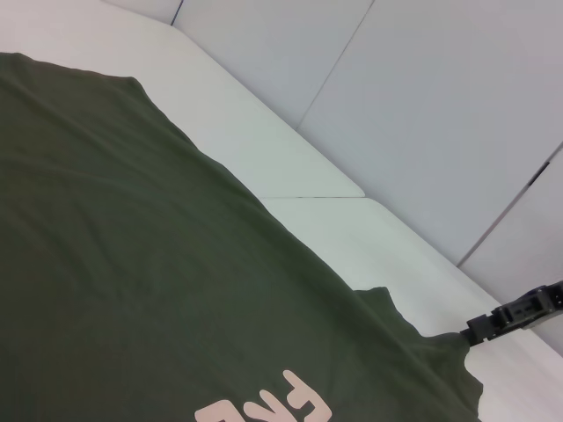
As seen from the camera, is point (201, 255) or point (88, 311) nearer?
point (88, 311)

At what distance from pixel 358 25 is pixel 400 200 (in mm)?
298

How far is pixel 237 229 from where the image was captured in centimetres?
53.6

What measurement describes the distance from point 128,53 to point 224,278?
50.7 centimetres

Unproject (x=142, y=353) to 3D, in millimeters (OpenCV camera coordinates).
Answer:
(-83, 88, 339)

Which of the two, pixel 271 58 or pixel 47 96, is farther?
pixel 271 58

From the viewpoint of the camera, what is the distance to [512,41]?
0.760 metres

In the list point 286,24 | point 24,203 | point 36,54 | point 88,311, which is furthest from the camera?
point 286,24

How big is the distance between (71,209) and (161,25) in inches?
29.65

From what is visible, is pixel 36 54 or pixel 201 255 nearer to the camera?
pixel 201 255

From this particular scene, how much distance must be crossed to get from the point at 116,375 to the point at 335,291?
253 millimetres

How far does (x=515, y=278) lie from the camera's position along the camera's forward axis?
78.4 cm

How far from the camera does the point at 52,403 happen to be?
0.278 metres

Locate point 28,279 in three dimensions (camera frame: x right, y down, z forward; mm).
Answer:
(-155, 41, 339)

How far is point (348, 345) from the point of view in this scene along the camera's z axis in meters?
0.468

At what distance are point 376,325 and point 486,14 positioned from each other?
52.1 centimetres

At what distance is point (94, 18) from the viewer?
2.866 feet

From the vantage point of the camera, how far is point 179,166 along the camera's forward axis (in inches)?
23.18

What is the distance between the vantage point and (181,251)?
1.493ft

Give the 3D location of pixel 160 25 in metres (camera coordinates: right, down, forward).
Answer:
(-0.228, -0.376, 1.069)

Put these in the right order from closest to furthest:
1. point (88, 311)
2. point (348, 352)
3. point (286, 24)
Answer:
point (88, 311)
point (348, 352)
point (286, 24)

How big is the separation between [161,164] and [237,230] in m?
0.113

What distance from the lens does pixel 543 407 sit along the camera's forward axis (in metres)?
0.581
